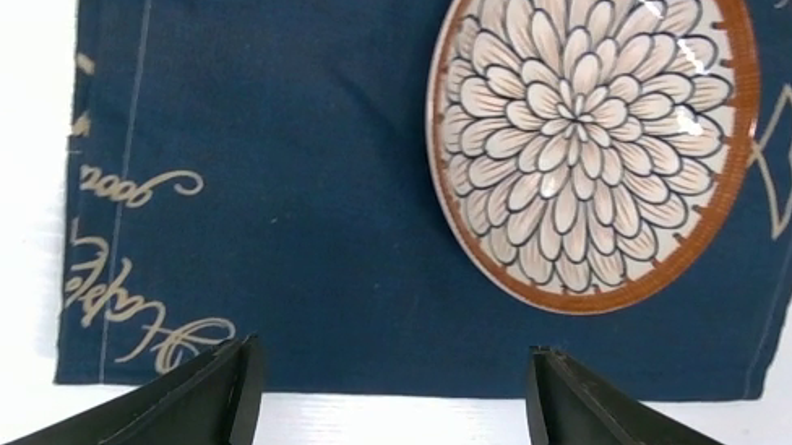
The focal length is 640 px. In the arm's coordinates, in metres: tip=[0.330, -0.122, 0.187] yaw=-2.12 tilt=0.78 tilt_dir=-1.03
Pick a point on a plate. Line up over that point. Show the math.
Plate: at (594, 95)
Going straight down, the gripper lands at: (253, 251)
Gap right in the picture ≈ 0.185 m
Gap up in the picture ≈ 0.078 m
Picture right, in the arm's axes = (cos(yaw), sin(yaw)) = (cos(-2.12), sin(-2.12)) = (-0.522, -0.853)
Picture up, in the arm's axes = (-sin(yaw), cos(yaw)) = (0.853, -0.522)
Move = gap right · picture right + gap up · picture up = 0.185 · (-0.522, -0.853) + 0.078 · (0.853, -0.522) = (-0.030, -0.199) m
Goal = tip + move = (0.330, -0.122) + (-0.030, -0.199) = (0.300, -0.321) m
Distance to move = √((-0.030)² + (-0.199)²) = 0.201 m
Lined up to begin with (within 0.02 m)? 0.201 ≥ 0.02, so no
